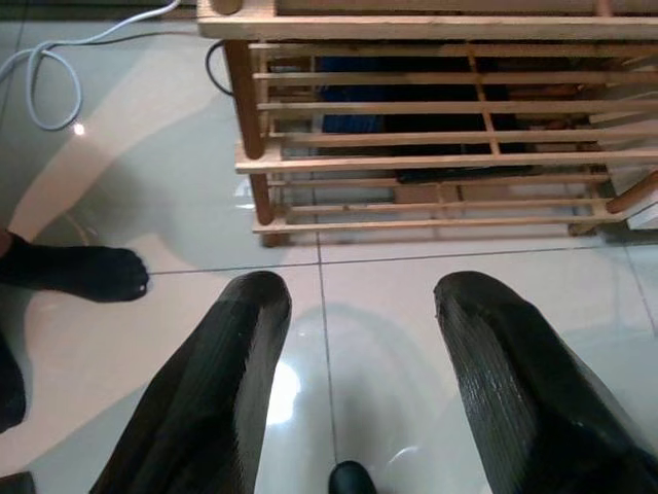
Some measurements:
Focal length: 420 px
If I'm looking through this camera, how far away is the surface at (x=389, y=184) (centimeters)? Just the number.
79.7
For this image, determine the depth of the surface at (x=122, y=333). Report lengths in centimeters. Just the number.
68.4
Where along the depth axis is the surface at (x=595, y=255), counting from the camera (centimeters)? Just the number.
78.7
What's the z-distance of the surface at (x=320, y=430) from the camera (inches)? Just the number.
25.7
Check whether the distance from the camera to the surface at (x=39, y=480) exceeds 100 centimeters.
No
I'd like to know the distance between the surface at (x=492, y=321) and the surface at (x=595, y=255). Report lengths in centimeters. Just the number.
85.4
